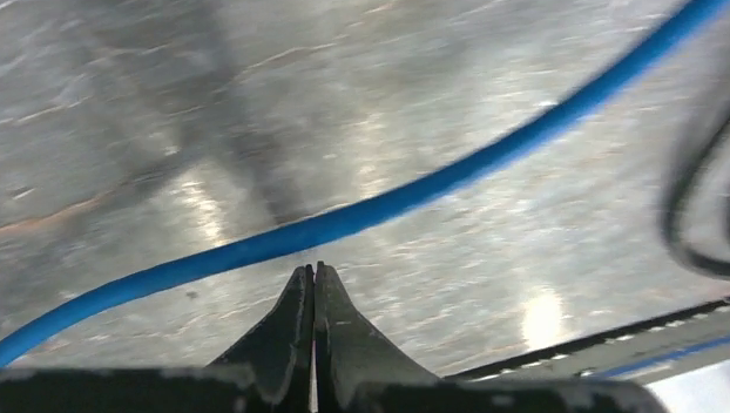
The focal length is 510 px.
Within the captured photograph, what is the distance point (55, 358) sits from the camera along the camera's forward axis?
155mm

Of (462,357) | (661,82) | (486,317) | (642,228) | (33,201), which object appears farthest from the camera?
(462,357)

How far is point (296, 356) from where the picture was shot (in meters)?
0.082

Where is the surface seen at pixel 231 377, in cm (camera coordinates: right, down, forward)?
(-0.9, 1.2, 3.4)

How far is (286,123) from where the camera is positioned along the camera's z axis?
112 millimetres

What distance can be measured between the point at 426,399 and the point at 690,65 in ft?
0.467

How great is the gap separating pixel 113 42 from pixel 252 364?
61 millimetres

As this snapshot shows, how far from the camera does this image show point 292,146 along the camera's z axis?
118 mm

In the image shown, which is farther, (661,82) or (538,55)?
(661,82)

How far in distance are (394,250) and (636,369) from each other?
0.951 feet

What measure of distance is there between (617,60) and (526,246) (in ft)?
0.258

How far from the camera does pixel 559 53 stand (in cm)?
12.2

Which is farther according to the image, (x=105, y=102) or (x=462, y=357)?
(x=462, y=357)

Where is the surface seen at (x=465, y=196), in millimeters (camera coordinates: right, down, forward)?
(29, -3, 154)

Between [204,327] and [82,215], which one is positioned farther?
[204,327]

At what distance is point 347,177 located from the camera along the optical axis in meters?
0.132

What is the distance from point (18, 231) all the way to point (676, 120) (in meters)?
0.181

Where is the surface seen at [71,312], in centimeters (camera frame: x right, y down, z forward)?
(-8.2, 3.0, 13.4)

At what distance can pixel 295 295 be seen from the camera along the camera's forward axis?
0.115m

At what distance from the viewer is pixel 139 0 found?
0.271 feet

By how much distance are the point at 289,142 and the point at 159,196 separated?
3.4 cm

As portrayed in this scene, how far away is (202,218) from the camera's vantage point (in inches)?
5.00

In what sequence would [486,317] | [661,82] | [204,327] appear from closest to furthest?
[661,82] < [204,327] < [486,317]
